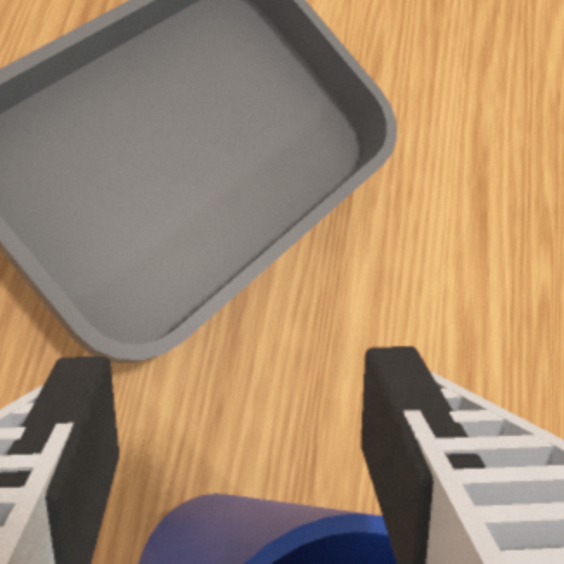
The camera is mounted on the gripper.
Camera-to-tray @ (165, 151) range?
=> Relative to the camera, the tray @ (165, 151) sits at a depth of 21.3 cm.
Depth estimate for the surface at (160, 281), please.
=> The camera sees the surface at (160, 281) at a depth of 20.4 cm.
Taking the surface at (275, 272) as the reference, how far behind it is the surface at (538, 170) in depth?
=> From the camera, the surface at (538, 170) is more distant than the surface at (275, 272) by 5.7 cm.
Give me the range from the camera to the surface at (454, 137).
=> Measured from the camera, the surface at (454, 137) is 26.7 cm away.
